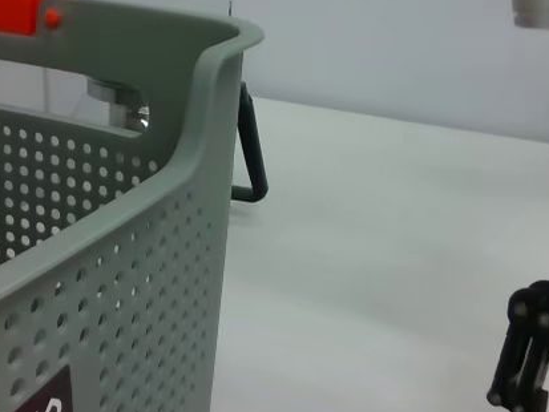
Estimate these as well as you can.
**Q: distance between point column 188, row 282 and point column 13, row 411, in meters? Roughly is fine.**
0.11 meters

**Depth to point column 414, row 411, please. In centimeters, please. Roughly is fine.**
42 centimeters

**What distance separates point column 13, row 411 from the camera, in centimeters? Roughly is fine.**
22 centimeters

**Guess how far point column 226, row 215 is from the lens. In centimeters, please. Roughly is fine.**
34 centimeters

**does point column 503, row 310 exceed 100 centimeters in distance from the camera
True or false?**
false

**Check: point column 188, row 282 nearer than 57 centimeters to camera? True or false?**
true

